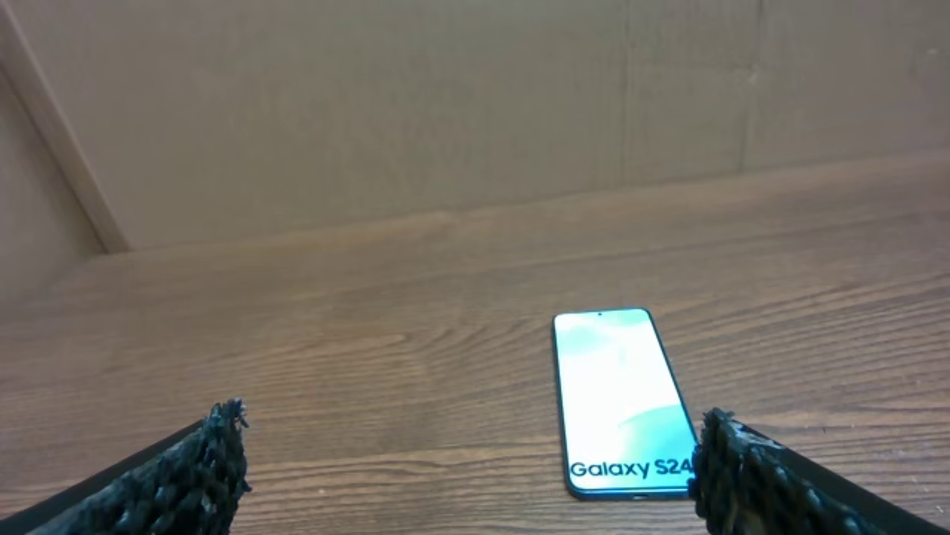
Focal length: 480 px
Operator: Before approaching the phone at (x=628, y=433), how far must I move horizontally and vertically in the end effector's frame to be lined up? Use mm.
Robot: Right 89 mm and down 138 mm
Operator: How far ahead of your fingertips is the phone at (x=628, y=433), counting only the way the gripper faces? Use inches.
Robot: Around 5.5 in
